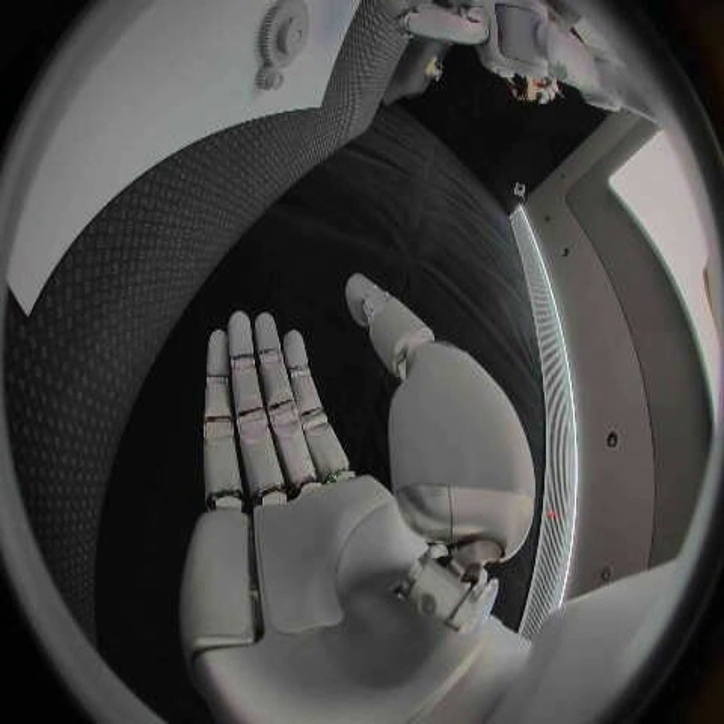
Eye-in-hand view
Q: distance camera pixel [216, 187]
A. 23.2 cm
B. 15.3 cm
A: B
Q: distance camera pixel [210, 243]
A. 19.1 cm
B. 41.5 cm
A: A
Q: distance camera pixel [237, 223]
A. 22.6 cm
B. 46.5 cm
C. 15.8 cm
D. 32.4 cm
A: A
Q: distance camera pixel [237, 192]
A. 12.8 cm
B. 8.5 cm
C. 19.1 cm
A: C
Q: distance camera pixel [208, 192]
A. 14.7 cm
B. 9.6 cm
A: A
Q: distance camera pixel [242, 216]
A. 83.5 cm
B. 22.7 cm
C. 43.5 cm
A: B
